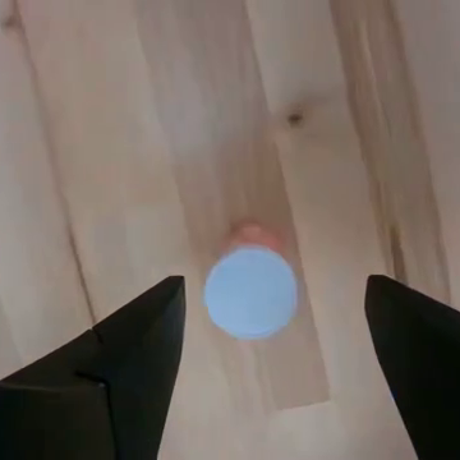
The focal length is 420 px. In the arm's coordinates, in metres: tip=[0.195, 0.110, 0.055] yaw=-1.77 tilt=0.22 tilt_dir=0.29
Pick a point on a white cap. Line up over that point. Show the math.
White cap: pixel (251, 288)
Going straight down, the gripper lands at: (286, 285)
Offset right in the image: about -0.010 m
Offset up in the image: about -0.001 m
Image right, in the arm's axes = (cos(yaw), sin(yaw)) = (cos(-1.77), sin(-1.77)) = (-0.198, -0.980)
Image up, in the arm's axes = (-sin(yaw), cos(yaw)) = (0.980, -0.198)
Move = offset right * image right + offset up * image up = -0.010 * (-0.198, -0.980) + (-0.001) * (0.980, -0.198) = (0.001, 0.010) m
New position = tip + move = (0.195, 0.110) + (0.001, 0.010) = (0.196, 0.120) m
Length of the move = sqrt(0.001^2 + 0.010^2) = 0.010 m
Lined up to begin with (within 0.02 m)? 0.010 < 0.02, so yes
